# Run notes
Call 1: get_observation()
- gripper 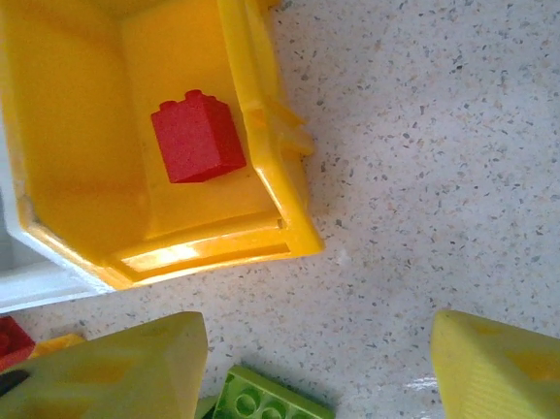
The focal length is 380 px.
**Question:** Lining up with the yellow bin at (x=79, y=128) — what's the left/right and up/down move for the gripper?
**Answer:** left: 5 inches; up: 1 inch

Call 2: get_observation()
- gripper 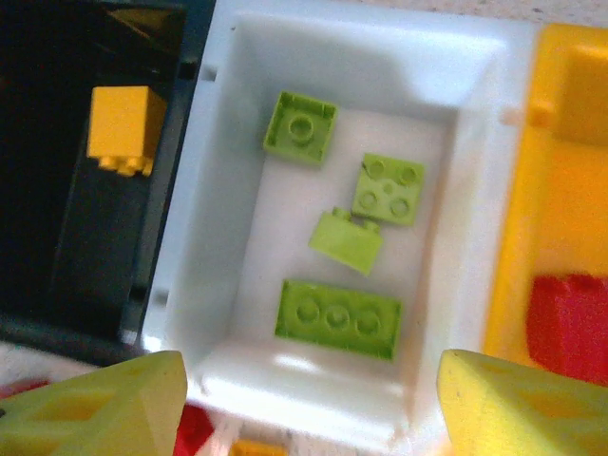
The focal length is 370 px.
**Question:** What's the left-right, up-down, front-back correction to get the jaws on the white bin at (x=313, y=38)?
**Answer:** right: 0 inches; up: 3 inches; forward: 4 inches

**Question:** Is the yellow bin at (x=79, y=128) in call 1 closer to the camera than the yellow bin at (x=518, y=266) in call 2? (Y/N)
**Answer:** N

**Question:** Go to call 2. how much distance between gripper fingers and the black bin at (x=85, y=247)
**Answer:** 8 inches

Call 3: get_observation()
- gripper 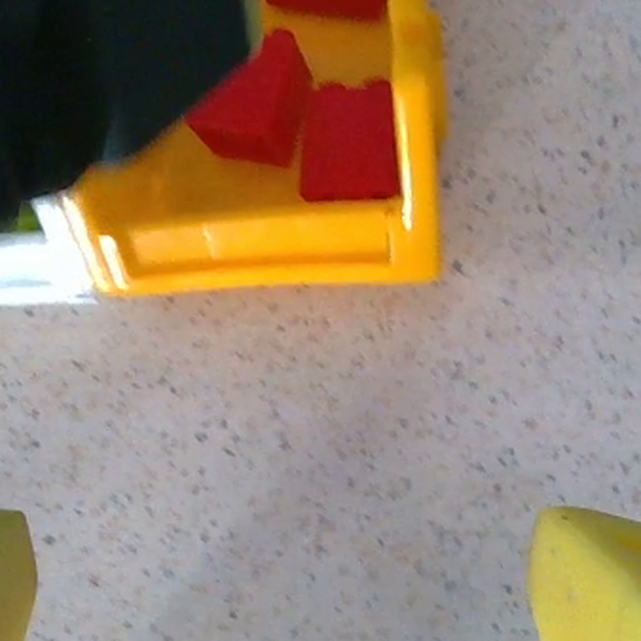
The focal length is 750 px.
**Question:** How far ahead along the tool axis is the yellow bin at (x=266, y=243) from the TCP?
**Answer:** 6 inches

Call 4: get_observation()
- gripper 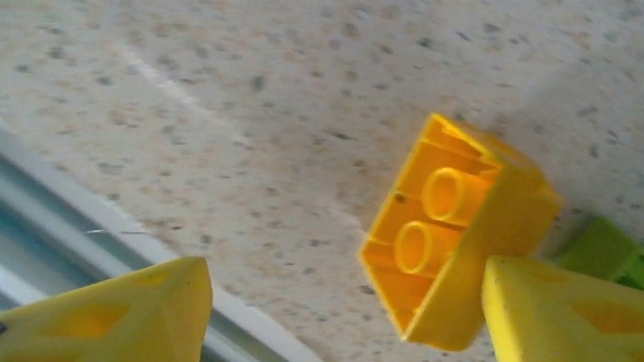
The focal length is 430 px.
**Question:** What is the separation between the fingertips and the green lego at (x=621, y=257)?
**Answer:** 3 inches

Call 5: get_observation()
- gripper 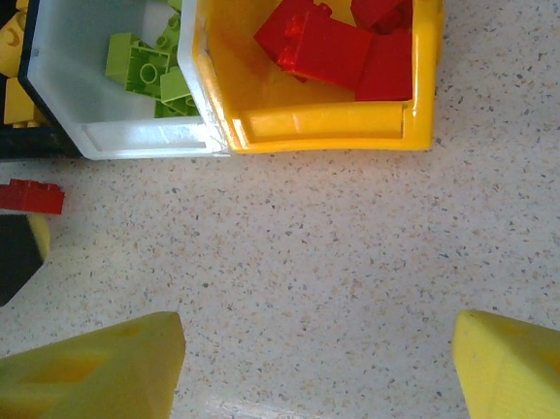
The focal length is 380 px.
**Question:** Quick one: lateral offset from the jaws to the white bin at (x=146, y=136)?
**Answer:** left: 4 inches

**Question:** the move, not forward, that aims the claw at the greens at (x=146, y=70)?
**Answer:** left: 5 inches; up: 1 inch

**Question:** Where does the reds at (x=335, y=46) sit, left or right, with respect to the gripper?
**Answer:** right

